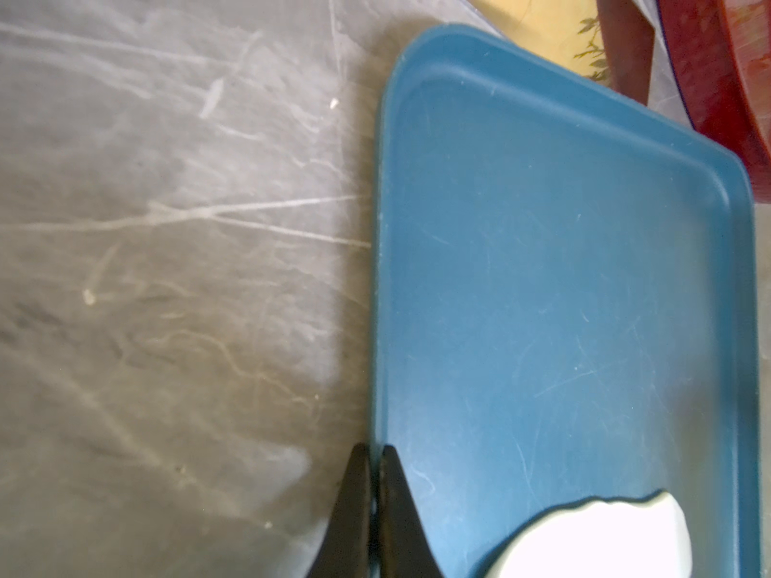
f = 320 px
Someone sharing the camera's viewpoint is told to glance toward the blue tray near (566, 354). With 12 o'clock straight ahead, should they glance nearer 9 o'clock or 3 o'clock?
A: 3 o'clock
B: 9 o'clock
A
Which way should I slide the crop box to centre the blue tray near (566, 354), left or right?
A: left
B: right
B
